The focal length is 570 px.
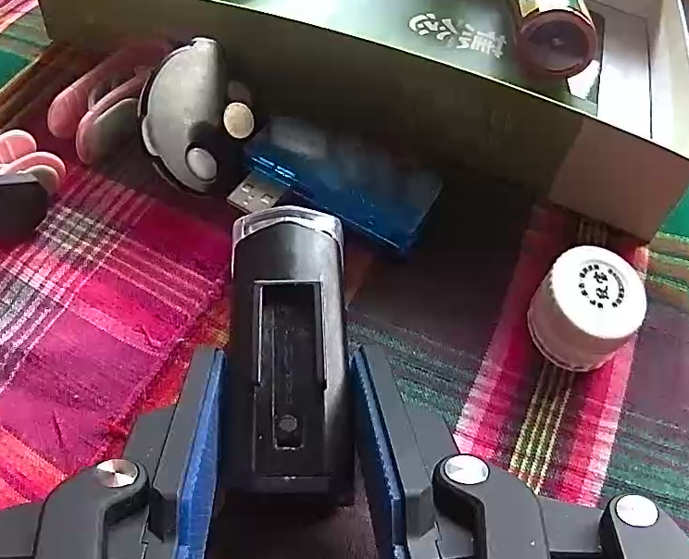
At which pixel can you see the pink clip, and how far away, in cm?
[5,155], 14.9 cm

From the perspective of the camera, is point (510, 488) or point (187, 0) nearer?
point (510, 488)

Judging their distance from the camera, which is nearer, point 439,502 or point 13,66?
point 439,502

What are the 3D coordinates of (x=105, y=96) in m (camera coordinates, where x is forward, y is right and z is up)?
(0.158, -0.074, 0.056)

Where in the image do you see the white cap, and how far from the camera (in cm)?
(588, 308), 12.6 cm

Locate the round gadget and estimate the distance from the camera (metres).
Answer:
(194, 118), 0.149 metres

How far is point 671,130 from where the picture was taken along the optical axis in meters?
0.166

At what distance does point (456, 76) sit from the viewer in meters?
0.146

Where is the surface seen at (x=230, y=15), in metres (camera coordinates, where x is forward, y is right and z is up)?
(0.158, -0.034, 0.080)

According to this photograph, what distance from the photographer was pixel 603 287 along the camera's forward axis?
130mm

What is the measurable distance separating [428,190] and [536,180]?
0.123 ft

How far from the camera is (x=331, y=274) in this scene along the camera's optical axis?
0.403 feet

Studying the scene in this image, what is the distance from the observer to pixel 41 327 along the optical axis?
0.438 feet

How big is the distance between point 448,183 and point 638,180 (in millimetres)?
58

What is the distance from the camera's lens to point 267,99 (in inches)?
7.14

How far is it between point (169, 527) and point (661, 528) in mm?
69

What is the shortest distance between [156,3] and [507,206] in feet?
0.427

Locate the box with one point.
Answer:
(472, 100)

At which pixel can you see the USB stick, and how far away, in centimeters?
[352, 183], 14.9 centimeters

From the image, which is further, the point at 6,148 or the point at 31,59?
the point at 31,59

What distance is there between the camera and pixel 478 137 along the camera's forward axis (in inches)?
6.27

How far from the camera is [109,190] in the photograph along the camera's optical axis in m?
0.161
